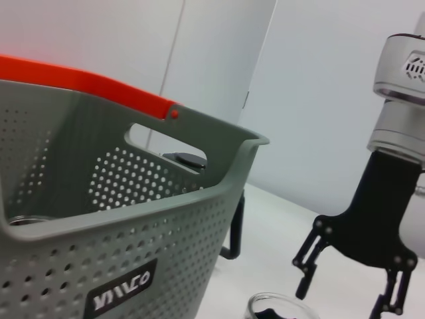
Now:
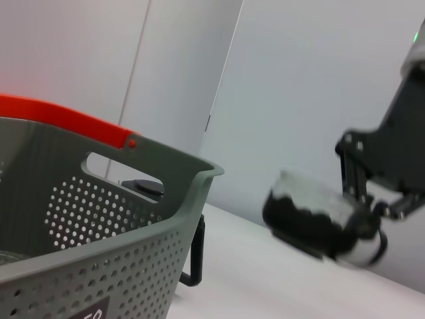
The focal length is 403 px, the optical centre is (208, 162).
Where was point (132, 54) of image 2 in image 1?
[173, 26]
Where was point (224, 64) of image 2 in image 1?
[264, 38]
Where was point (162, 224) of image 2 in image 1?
[208, 191]
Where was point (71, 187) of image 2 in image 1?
[114, 157]
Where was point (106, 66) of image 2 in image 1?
[147, 38]
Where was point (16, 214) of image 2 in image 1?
[62, 183]
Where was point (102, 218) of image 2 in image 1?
[144, 189]
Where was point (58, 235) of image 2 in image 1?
[101, 204]
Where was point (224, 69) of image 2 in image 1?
[264, 44]
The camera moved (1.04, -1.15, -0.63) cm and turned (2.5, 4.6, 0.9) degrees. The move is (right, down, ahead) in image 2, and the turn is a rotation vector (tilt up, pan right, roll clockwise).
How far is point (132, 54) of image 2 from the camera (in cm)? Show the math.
Match in image 1: (173, 26)
Lens distortion: small
Corrected for the turn = (173, 26) rotated by (-2.5, -4.6, -0.9) degrees = (139, 45)
Parallax in y = 45 - 54 = -9 px, too small to triangulate
Estimated depth ≈ 62.9 cm
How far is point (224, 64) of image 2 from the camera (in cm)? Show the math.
Match in image 1: (264, 38)
Lens distortion: small
Corrected for the turn = (264, 38) rotated by (-2.5, -4.6, -0.9) degrees = (229, 57)
Parallax in y = 57 - 64 = -7 px, too small to triangulate
Estimated depth ≈ 98.0 cm
